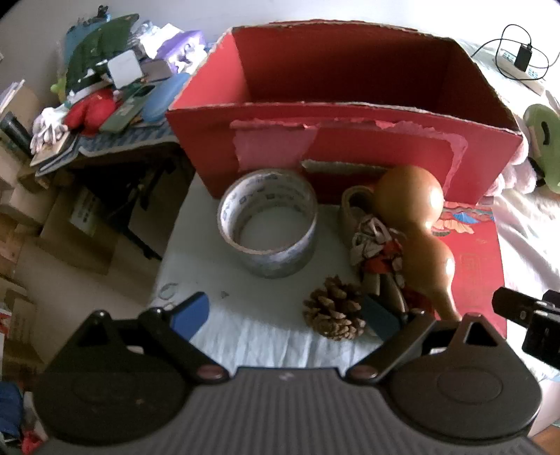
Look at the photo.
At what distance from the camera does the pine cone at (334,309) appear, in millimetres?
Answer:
182
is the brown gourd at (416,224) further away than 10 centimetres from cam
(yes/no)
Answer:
yes
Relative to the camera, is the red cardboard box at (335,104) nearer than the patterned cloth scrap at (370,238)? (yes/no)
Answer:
yes
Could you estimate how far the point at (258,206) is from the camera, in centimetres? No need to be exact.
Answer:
25
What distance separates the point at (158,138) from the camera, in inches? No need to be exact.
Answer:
15
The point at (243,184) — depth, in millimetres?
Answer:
219
